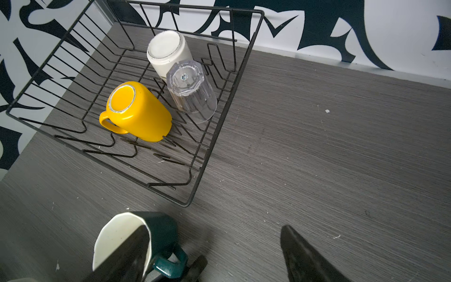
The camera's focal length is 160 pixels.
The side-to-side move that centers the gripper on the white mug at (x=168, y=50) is 94mm left.
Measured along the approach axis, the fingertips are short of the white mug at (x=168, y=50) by 271mm.
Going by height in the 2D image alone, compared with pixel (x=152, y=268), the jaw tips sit higher.
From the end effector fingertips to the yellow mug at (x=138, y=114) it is 225mm.
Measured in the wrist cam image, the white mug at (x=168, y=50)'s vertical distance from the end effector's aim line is 99mm up.
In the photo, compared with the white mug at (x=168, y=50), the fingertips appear lower.
